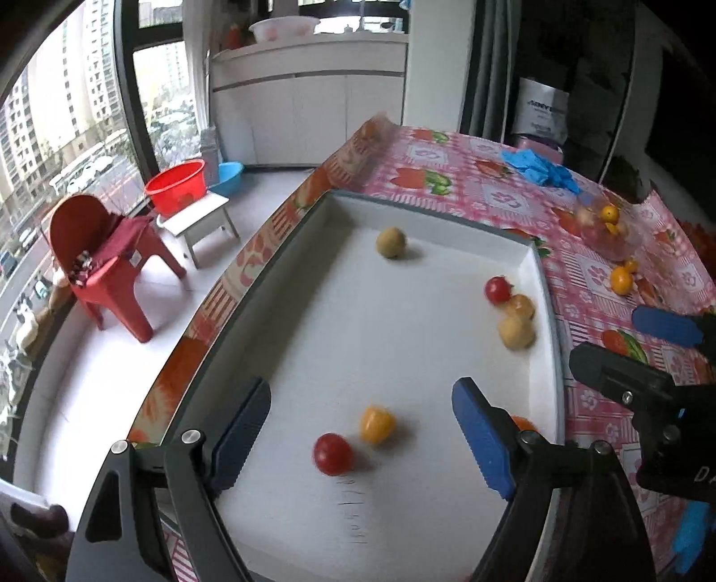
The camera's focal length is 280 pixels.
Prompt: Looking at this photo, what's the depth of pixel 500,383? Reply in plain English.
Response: Depth: 0.151 m.

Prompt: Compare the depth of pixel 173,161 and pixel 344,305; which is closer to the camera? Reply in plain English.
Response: Pixel 344,305, I think.

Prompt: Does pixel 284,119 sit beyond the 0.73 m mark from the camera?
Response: Yes.

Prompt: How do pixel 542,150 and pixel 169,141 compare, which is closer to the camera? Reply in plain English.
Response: Looks like pixel 542,150.

